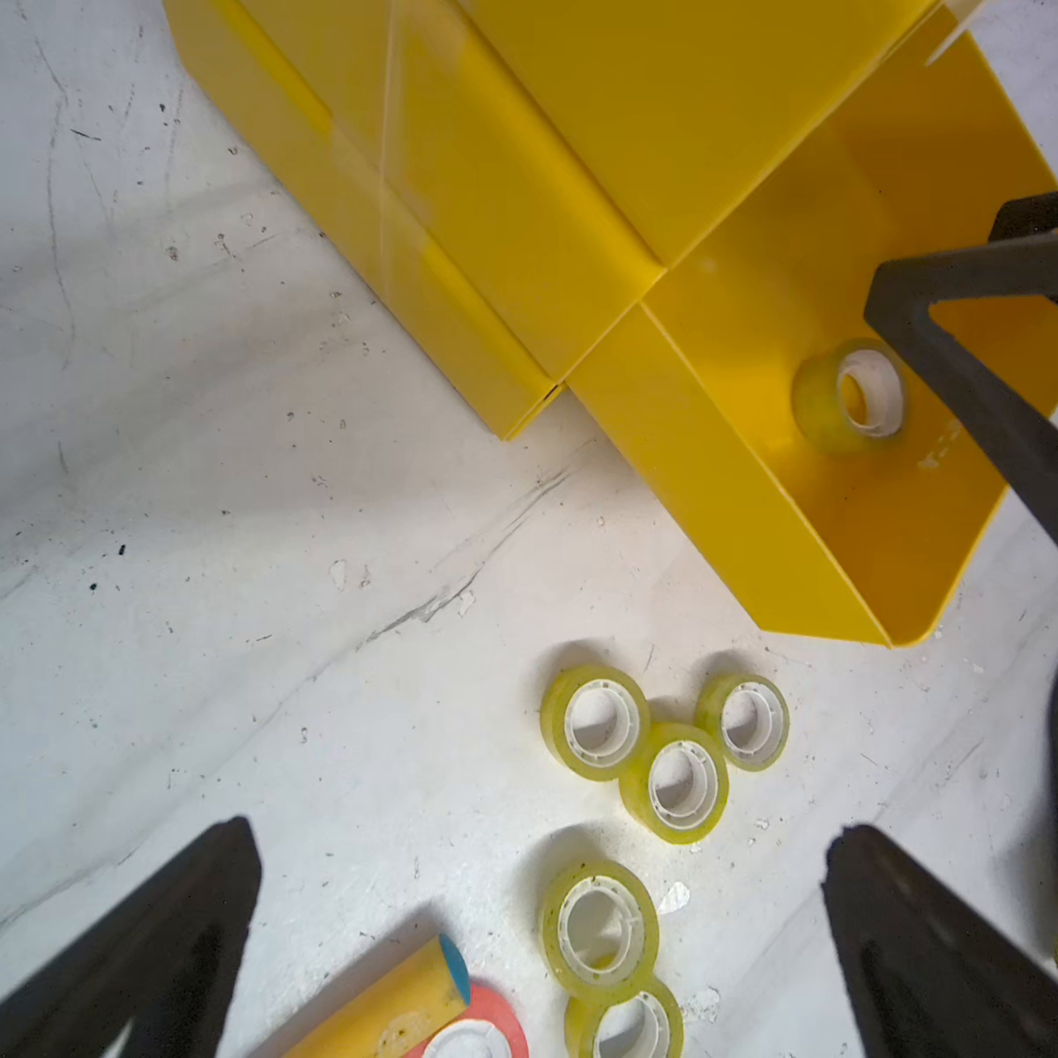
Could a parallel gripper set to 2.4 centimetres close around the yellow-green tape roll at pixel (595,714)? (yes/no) No
